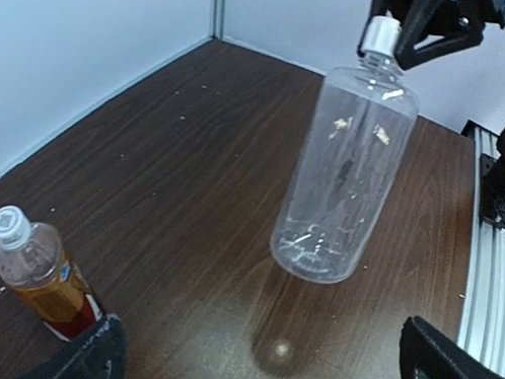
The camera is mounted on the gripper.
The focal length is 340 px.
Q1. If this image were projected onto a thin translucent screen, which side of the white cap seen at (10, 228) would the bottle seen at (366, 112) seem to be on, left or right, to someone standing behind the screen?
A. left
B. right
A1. A

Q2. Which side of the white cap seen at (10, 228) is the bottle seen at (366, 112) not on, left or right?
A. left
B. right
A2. A

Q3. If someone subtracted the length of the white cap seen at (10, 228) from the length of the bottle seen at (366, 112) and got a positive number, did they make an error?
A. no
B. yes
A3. A

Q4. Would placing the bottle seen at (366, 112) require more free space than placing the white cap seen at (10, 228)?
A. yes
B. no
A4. A

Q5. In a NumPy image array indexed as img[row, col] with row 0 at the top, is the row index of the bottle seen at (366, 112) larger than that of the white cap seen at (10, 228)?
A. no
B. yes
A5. A

